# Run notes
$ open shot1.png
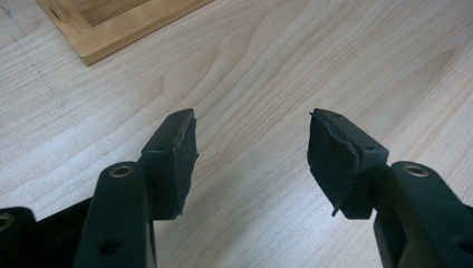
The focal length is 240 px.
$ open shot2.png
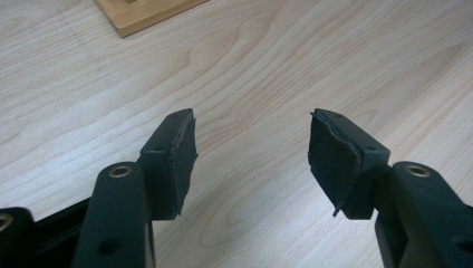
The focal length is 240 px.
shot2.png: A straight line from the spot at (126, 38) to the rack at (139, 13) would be 23mm long.
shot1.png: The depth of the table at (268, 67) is 201mm.
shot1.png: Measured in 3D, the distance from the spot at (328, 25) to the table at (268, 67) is 81mm.
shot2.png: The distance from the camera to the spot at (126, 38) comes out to 199mm.
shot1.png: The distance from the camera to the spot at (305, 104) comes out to 194mm.
